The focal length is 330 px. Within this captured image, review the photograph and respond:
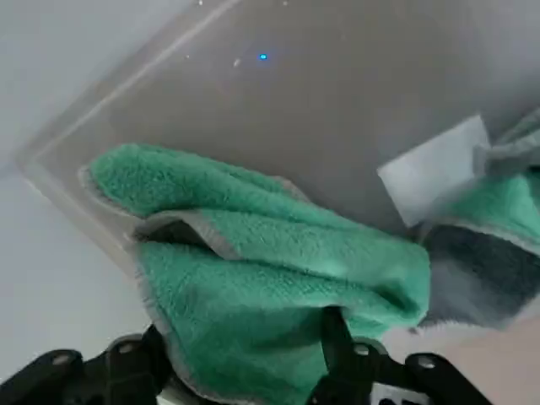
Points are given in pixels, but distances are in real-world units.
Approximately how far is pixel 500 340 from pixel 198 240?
0.644 ft

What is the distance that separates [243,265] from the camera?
10.7 cm

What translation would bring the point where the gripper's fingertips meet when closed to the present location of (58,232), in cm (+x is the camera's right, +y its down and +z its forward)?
(-9.8, -3.8, 0.6)

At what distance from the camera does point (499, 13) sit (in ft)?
0.380

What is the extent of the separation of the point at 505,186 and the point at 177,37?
0.145 meters

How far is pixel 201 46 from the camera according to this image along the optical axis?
4.76 inches

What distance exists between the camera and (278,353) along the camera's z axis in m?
0.116

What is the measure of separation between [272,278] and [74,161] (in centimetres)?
10.3

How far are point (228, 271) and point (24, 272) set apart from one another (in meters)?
0.138

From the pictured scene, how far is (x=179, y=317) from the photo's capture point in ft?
0.338

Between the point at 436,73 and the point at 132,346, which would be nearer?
the point at 132,346

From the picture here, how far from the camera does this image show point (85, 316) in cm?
19.2

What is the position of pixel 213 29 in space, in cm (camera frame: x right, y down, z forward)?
(-2.1, -6.4, 11.8)

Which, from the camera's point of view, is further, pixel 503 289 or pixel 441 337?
pixel 441 337

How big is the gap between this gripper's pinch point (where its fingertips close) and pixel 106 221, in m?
0.084

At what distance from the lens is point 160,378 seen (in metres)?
0.113

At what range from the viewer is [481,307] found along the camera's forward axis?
0.155 meters

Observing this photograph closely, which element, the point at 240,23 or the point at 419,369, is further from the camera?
the point at 240,23

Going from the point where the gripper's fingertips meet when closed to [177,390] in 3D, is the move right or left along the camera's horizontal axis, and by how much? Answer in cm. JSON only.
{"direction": "left", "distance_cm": 2.5}

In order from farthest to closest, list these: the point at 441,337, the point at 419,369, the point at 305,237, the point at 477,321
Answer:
the point at 441,337
the point at 477,321
the point at 305,237
the point at 419,369

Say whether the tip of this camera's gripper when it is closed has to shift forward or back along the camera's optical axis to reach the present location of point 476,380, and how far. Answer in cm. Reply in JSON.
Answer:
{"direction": "forward", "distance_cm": 5.9}

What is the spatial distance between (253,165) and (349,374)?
8.9 cm

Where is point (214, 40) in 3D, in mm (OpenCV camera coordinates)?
(-21, -61, 120)

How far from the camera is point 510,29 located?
0.118 m

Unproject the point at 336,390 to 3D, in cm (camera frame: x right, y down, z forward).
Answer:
(1.5, 4.4, 7.7)

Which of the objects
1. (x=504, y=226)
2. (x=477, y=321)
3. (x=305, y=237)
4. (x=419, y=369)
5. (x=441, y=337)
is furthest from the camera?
(x=441, y=337)

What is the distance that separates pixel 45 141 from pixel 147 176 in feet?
0.223
